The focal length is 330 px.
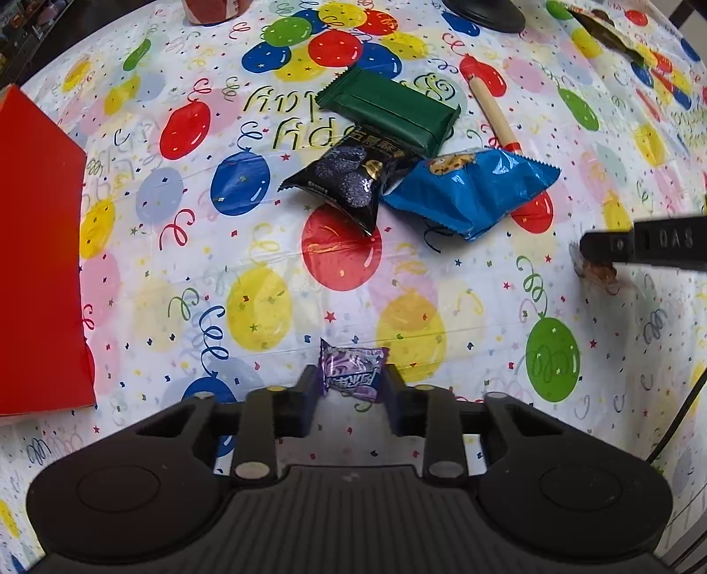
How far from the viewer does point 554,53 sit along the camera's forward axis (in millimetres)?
227

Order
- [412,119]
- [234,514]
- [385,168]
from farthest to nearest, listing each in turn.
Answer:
[412,119] > [385,168] > [234,514]

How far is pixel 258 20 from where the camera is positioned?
224 millimetres

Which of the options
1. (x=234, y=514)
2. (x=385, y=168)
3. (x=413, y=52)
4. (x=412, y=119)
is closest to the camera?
(x=234, y=514)

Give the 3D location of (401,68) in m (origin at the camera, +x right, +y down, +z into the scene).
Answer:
(0.039, -0.175, 0.210)

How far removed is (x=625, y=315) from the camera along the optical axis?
6.94 inches

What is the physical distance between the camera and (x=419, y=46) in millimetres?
218

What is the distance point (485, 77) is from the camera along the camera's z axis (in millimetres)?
211

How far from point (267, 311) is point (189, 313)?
47 mm

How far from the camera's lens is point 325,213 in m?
0.184

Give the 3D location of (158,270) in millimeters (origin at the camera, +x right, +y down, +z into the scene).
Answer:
(-116, -15, 176)

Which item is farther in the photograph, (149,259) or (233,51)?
(233,51)

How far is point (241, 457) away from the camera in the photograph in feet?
0.208

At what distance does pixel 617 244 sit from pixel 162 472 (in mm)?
204

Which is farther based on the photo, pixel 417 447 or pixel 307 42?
pixel 307 42

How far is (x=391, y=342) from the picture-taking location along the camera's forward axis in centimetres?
17.2

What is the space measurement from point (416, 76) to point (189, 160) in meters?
0.177

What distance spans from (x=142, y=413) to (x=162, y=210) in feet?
0.418

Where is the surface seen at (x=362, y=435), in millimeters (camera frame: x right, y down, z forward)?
(7, 74, 162)

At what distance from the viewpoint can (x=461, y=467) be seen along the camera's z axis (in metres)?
0.060

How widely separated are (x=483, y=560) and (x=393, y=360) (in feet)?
0.444

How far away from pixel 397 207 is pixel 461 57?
0.175 m

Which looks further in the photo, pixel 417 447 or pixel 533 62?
pixel 533 62
